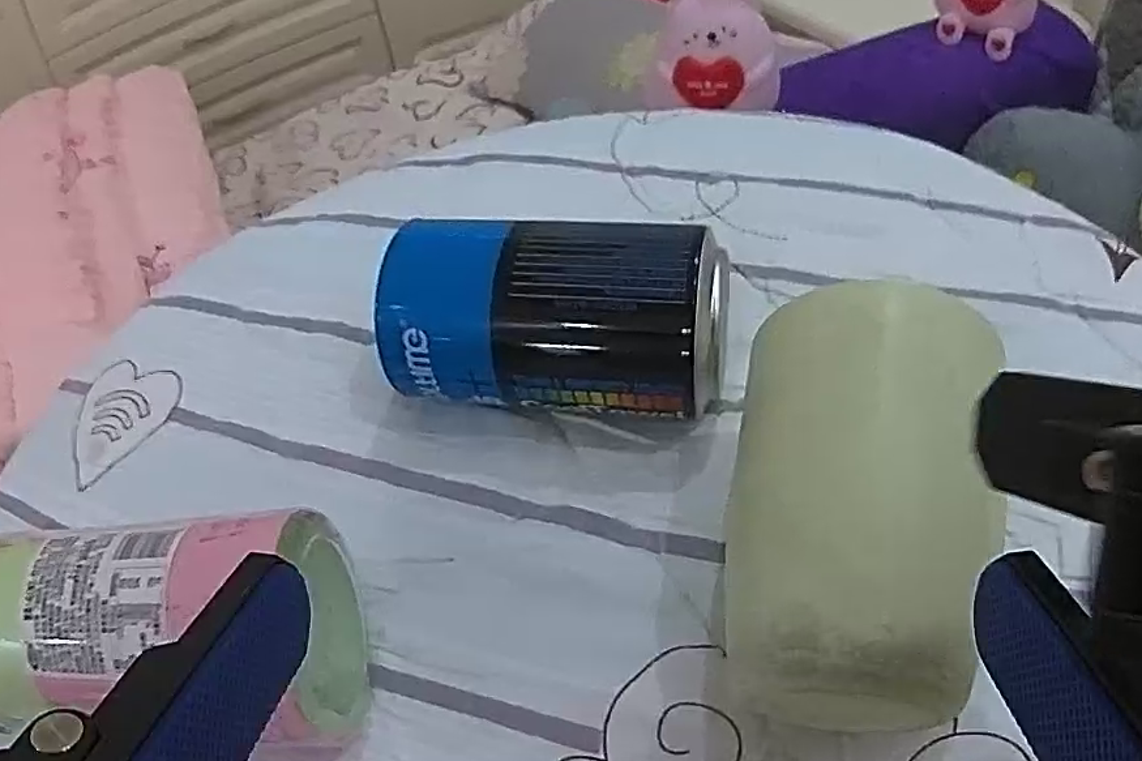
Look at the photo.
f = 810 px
(1) Jaw opening for the blue can at (x=491, y=313) (centimetres)? No need to be exact.
Solution: My estimate is 6 centimetres.
(2) How far from the camera would you say the blue can at (x=491, y=313) is (centimetres)? No need to be exact.
Solution: I'd say 25 centimetres.
